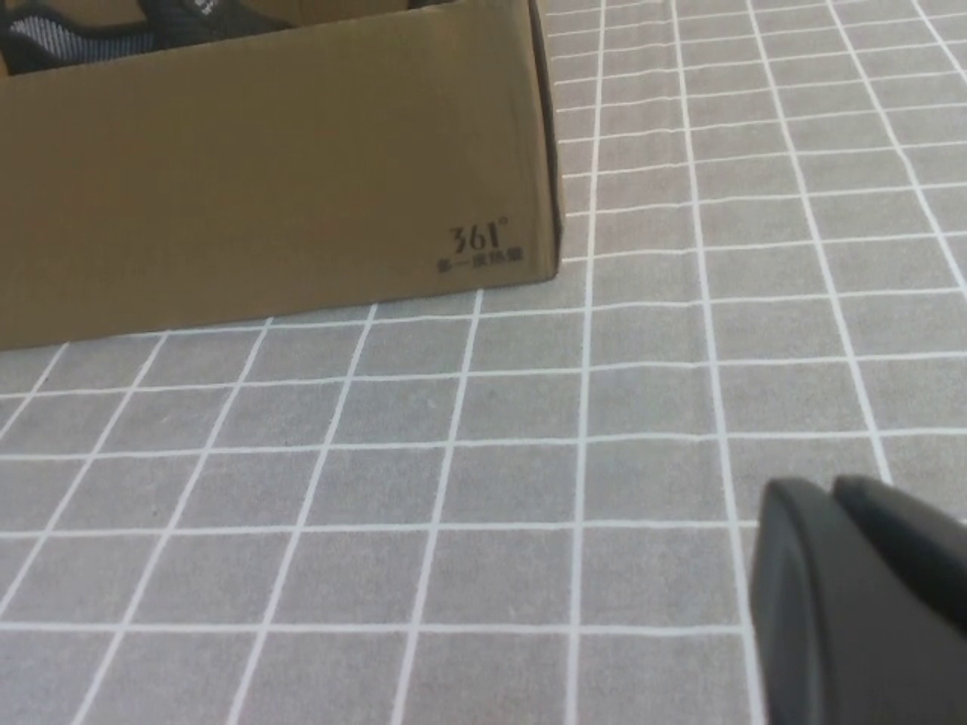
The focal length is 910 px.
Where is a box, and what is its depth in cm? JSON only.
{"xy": [357, 157], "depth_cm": 35.5}
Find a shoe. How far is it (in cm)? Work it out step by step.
Location: (183, 23)
Opposite edges: (150, 24), (289, 24)
Size in the image = 289 - 150 = 139 px
Real size ≈ 7.6 cm
Depth = focal length · real size / size in the image = 910 · 7.6 / 139 = 49.8 cm
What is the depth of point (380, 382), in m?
0.364
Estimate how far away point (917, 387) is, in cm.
31.7
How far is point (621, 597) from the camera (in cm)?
26.9
